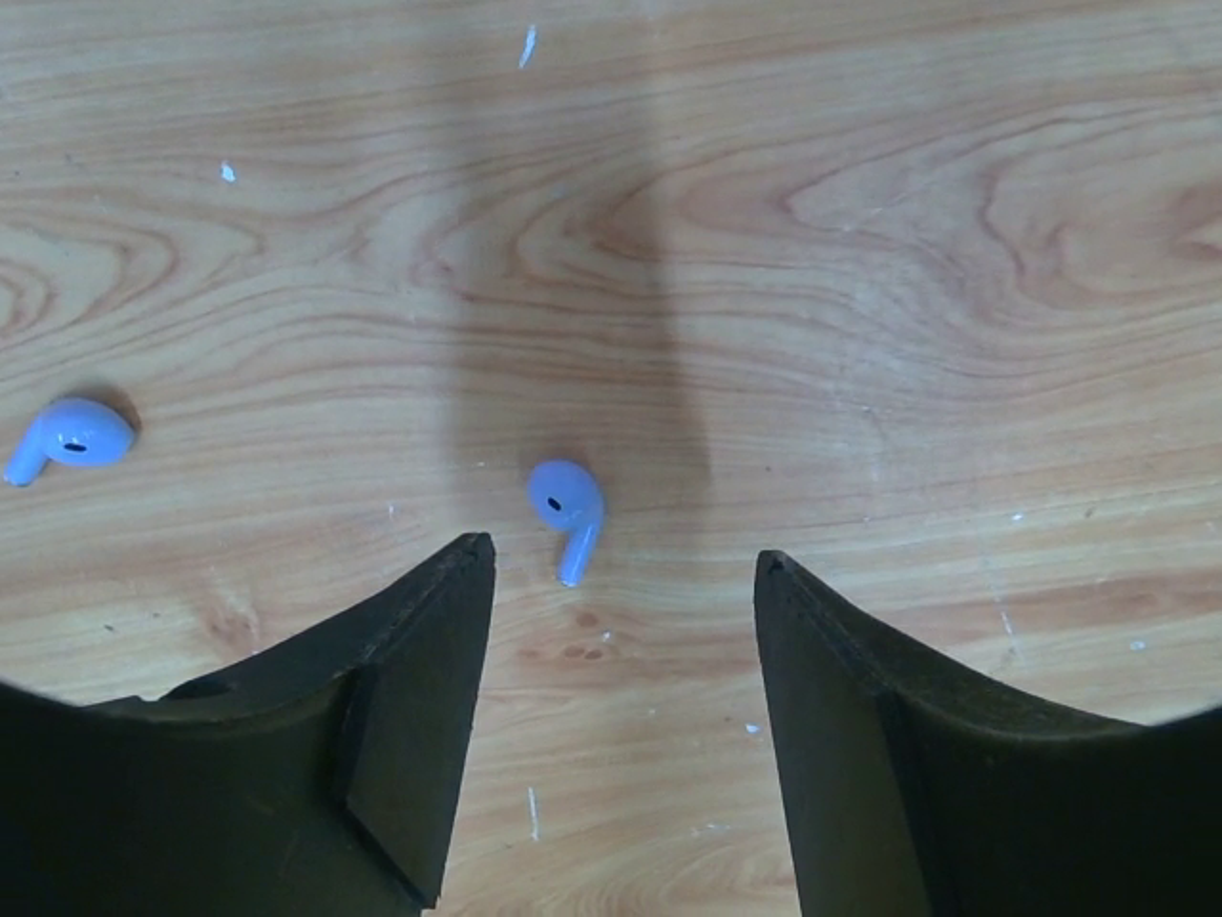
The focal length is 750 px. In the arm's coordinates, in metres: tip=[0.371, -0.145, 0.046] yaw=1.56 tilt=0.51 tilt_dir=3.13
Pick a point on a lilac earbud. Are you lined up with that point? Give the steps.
Lilac earbud: pixel (566, 497)
Spot straight below the gripper: (621, 499)
Error right in the image ≈ -0.012 m
Error up in the image ≈ 0.004 m
Image right, in the arm's axes = (cos(yaw), sin(yaw)) = (cos(1.56), sin(1.56)) = (0.011, 1.000)
Image up, in the arm's axes = (-sin(yaw), cos(yaw)) = (-1.000, 0.011)
Move = error right · image right + error up · image up = -0.012 · (0.011, 1.000) + 0.004 · (-1.000, 0.011) = (-0.004, -0.012) m
Target = tip + move = (0.371, -0.145) + (-0.004, -0.012) = (0.367, -0.157) m
Length of the move = √((-0.004)² + (-0.012)²) = 0.013 m
Lined up (within 0.02 m)? 0.013 < 0.02, so yes
